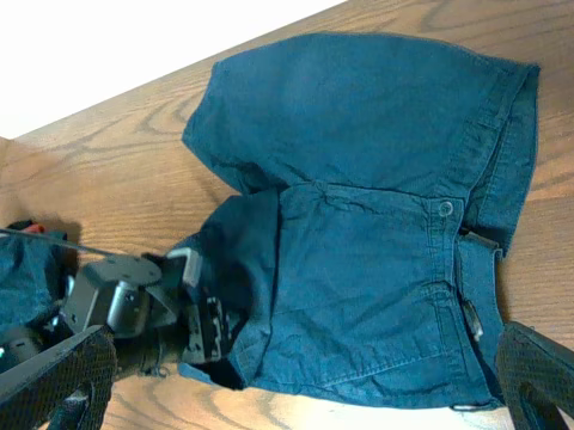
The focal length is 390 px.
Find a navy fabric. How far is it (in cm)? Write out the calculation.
Position in the image: (366, 130)
Endpoints: (324, 398), (374, 35)
Size in the image = sqrt((374 - 324)^2 + (398 - 35)^2) = 366 px
Physical size: about 48.1 cm
Distance = focal length * physical size / size in the image = 390 * 48.1 / 366 = 51.3 cm
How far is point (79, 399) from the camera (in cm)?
8.5
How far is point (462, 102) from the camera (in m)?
0.459
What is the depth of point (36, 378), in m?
0.071
